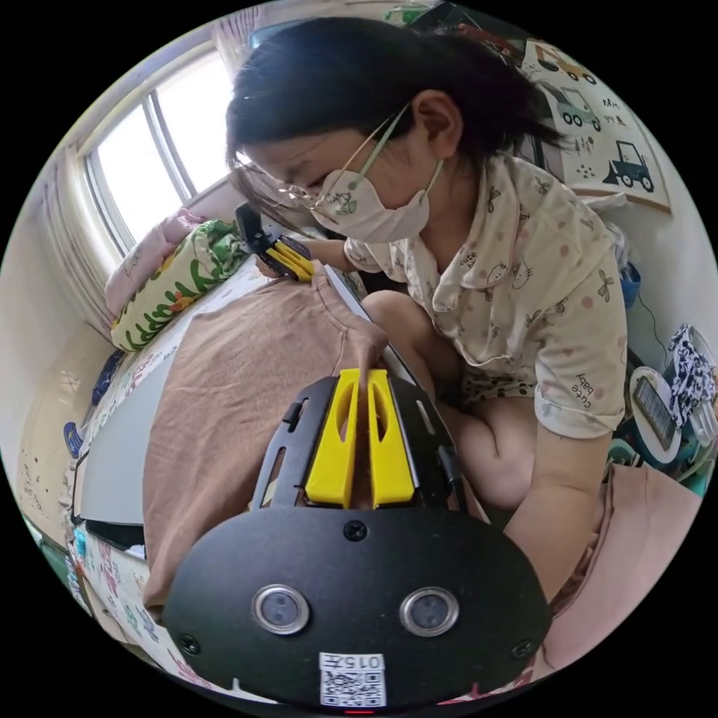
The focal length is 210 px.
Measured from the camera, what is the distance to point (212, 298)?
813mm

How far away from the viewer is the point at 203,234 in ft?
2.671

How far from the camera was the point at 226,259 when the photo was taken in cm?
100.1

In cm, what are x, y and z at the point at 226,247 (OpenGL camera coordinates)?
(-80.3, 70.7, -98.5)

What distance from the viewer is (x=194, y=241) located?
79.1 centimetres

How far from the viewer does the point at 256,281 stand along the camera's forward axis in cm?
67.9

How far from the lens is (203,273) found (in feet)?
2.848

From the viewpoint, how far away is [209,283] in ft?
3.056

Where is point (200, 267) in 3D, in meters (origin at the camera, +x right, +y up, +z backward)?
(-0.852, 0.518, -0.841)

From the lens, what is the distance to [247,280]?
2.452ft

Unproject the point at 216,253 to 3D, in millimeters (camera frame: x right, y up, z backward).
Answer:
(-843, 653, -945)

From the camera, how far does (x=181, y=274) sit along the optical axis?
81.8cm

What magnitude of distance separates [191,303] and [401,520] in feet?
4.707
